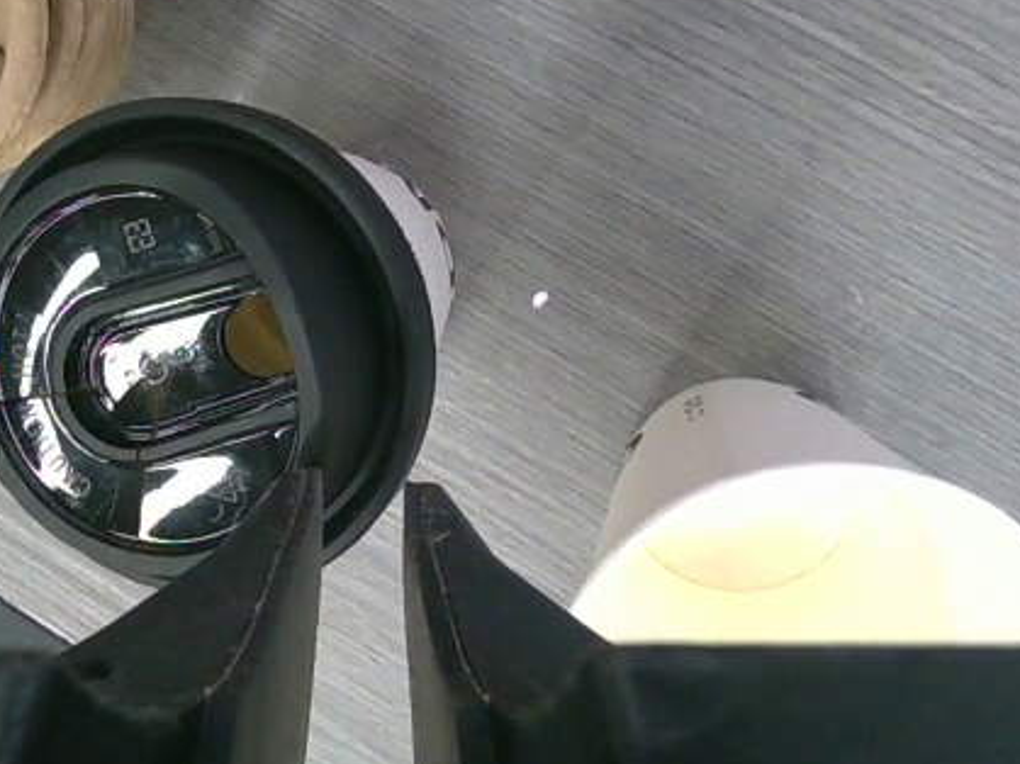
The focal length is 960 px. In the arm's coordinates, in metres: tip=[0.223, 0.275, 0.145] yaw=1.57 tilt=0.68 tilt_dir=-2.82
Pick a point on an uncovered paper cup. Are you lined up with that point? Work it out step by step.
Uncovered paper cup: at (765, 524)
Where the gripper would land if it went straight down: (371, 488)
Error right in the picture ≈ 0.080 m
Error up in the picture ≈ -0.044 m
Picture right, in the arm's axes = (cos(yaw), sin(yaw)) = (cos(1.57), sin(1.57)) = (0.001, 1.000)
Picture up, in the arm's axes = (-sin(yaw), cos(yaw)) = (-1.000, 0.001)
Move = error right × picture right + error up × picture up = 0.080 × (0.001, 1.000) + (-0.044) × (-1.000, 0.001) = (0.044, 0.080) m
Goal = tip + move = (0.223, 0.275) + (0.044, 0.080) = (0.267, 0.355) m
Length of the move = √(0.044² + 0.080²) = 0.091 m
Lined up (within 0.02 m)? 0.091 ≥ 0.02, so no
